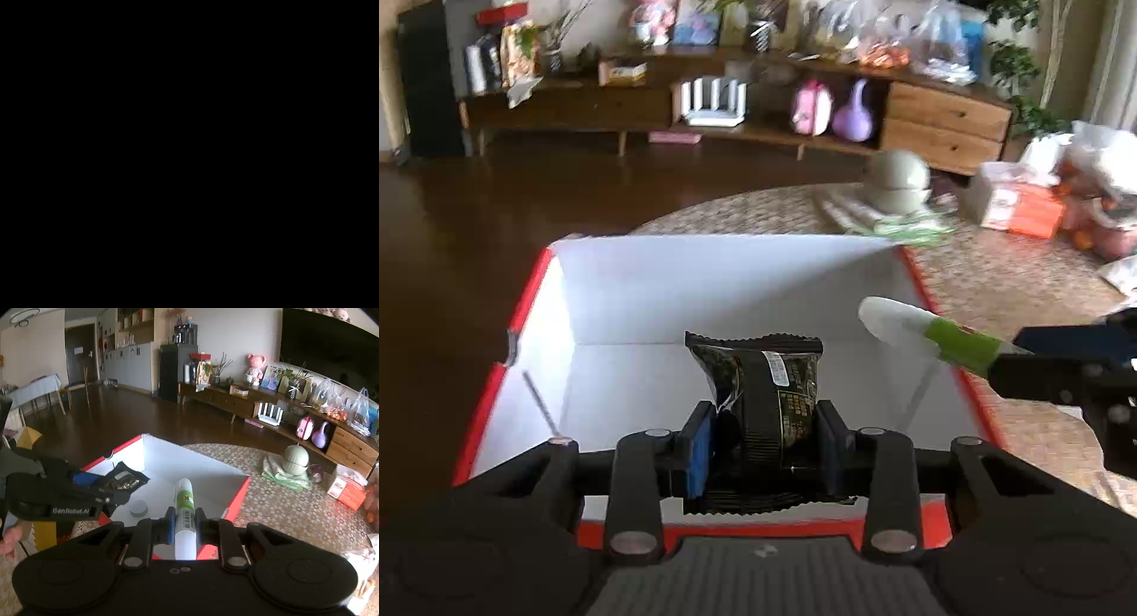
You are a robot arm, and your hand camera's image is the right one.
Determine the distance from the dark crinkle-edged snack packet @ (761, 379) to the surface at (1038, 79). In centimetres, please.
Around 200.8 centimetres

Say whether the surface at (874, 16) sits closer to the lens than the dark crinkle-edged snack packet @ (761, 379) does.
No

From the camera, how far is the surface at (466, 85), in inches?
Around 66.9 inches

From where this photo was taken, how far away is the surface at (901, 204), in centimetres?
Around 55.2 centimetres

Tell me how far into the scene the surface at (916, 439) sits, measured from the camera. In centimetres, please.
Around 30.6 centimetres

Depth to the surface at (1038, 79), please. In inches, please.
Around 56.1 inches

